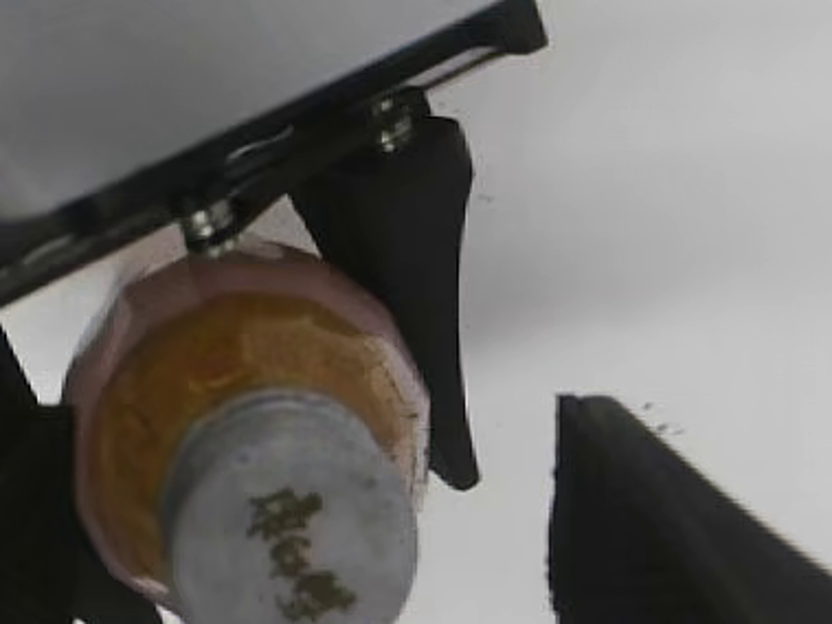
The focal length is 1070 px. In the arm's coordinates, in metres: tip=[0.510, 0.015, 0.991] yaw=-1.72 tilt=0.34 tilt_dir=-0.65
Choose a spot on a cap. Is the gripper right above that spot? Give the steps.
Cap: at (290, 532)
Going straight down, the gripper lands at: (324, 484)
Gap right in the picture ≈ -0.004 m
Gap up in the picture ≈ -0.004 m
Picture right, in the arm's axes = (cos(yaw), sin(yaw)) = (cos(-1.72), sin(-1.72)) = (-0.149, -0.989)
Picture up, in the arm's axes = (-sin(yaw), cos(yaw)) = (0.989, -0.149)
Move = gap right × picture right + gap up × picture up = -0.004 × (-0.149, -0.989) + (-0.004) × (0.989, -0.149) = (-0.003, 0.005) m
New position = tip + move = (0.510, 0.015) + (-0.003, 0.005) = (0.507, 0.020) m
Distance to move = √((-0.003)² + 0.005²) = 0.006 m
Lined up (within 0.02 m)? 0.006 < 0.02, so yes
